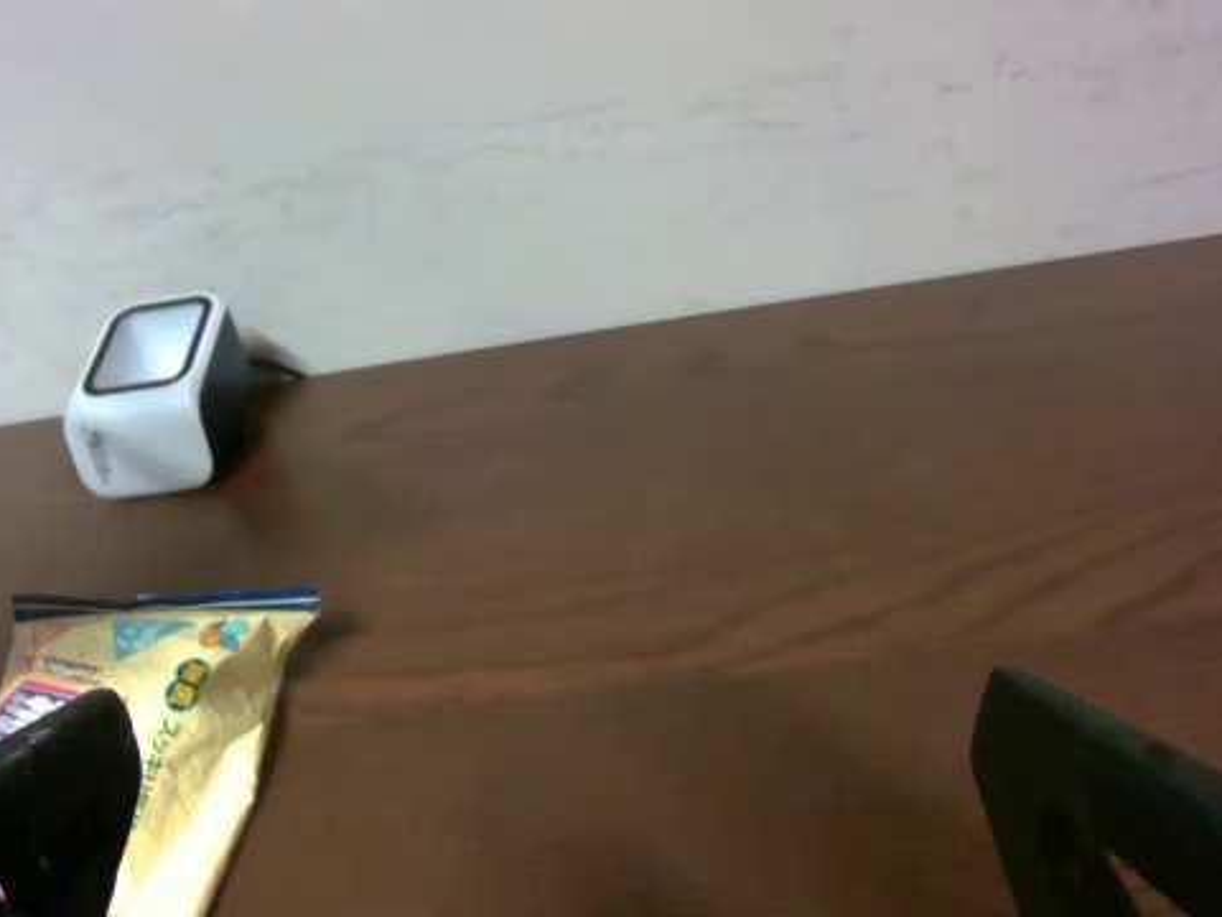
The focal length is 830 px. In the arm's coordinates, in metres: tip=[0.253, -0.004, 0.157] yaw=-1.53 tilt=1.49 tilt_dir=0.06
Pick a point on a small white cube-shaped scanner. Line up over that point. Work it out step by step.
Small white cube-shaped scanner: pixel (156, 419)
Going straight down, the gripper lands: below the picture
Offset right in the picture: about -0.245 m
Offset up in the picture: about 0.357 m
Picture right, in the arm's axes = (cos(yaw), sin(yaw)) = (cos(-1.53), sin(-1.53)) = (0.041, -0.999)
Picture up, in the arm's axes = (-sin(yaw), cos(yaw)) = (0.999, 0.041)
Move = offset right * picture right + offset up * picture up = -0.245 * (0.041, -0.999) + 0.357 * (0.999, 0.041) = (0.347, 0.259) m
Target = tip + move = (0.253, -0.004) + (0.347, 0.259) = (0.600, 0.255) m
Distance to move = sqrt(0.347^2 + 0.259^2) = 0.433 m
Lined up before moving (within 0.02 m)? 0.433 >= 0.02, so no
